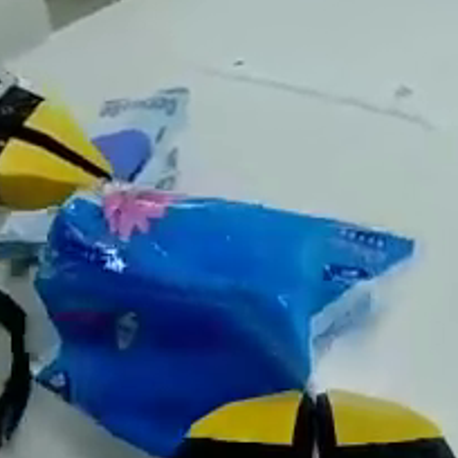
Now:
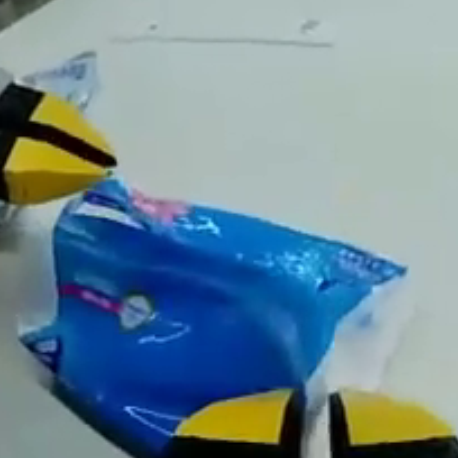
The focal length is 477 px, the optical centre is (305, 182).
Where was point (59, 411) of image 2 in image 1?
out of view
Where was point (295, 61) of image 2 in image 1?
[385, 135]
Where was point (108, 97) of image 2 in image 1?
[193, 133]
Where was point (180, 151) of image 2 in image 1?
hidden
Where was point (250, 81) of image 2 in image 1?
[343, 151]
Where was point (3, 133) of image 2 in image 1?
moved
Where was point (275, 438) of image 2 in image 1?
on the gripper
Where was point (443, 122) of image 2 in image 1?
out of view
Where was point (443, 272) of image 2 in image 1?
out of view
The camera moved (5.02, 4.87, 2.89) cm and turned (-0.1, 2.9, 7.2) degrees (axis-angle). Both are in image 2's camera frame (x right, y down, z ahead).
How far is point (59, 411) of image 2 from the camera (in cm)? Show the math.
Match in image 1: out of view, so can't triangulate
Depth by eye ≈ 16.5 cm
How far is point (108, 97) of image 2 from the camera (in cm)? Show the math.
Match in image 1: (193, 133)
Lens distortion: too large to triangulate
Depth by eye ≈ 38.3 cm
